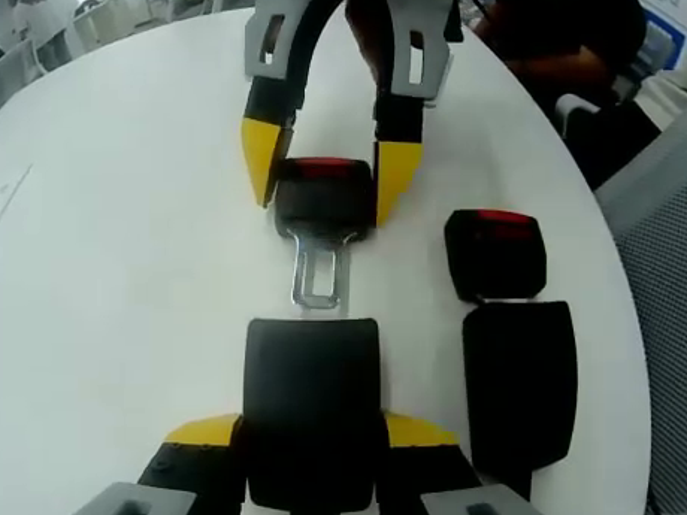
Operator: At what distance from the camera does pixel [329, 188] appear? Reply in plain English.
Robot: In this image, the depth of pixel [329, 188] is roughly 6.4 inches.
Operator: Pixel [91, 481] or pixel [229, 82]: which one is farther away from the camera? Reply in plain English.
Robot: In terms of distance to the camera, between pixel [91, 481] and pixel [229, 82] the larger belongs to pixel [229, 82].
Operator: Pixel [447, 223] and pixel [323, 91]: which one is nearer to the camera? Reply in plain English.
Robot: Of the two, pixel [447, 223] and pixel [323, 91], the one nearest the camera is pixel [447, 223].
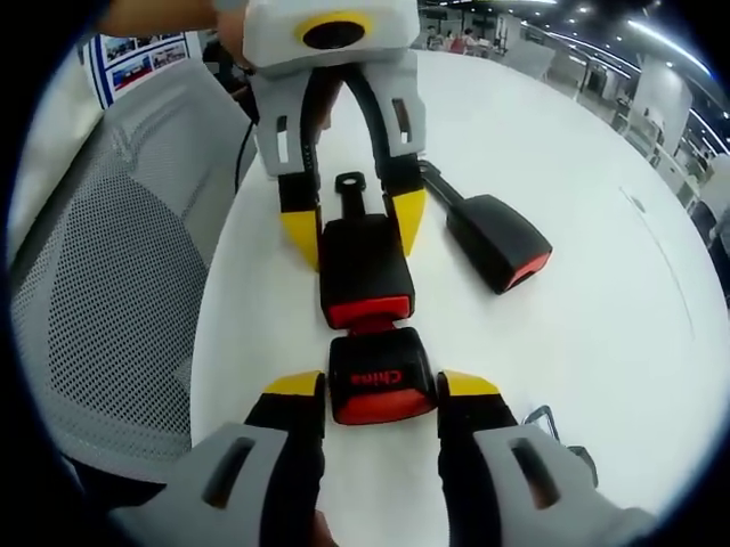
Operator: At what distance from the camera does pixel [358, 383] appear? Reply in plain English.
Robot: In this image, the depth of pixel [358, 383] is roughly 4.2 inches.
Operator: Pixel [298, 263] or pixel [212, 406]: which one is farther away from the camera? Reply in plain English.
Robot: In terms of distance to the camera, between pixel [298, 263] and pixel [212, 406] the larger belongs to pixel [298, 263].
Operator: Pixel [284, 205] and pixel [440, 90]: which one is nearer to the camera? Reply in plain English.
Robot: Of the two, pixel [284, 205] and pixel [440, 90], the one nearest the camera is pixel [284, 205].
